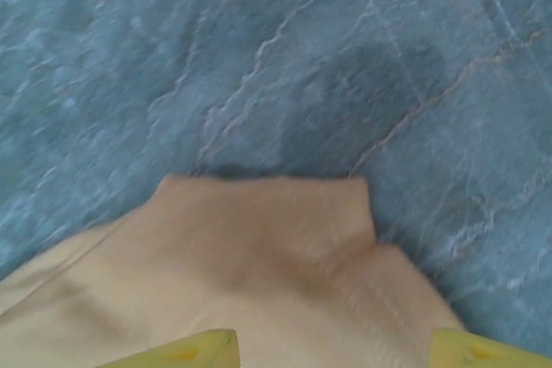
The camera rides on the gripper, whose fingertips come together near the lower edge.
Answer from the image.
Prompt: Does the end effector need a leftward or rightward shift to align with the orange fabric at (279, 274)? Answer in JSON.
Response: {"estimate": "left"}

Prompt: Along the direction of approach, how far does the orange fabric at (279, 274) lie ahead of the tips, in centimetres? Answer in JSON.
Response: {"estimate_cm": 2.7}

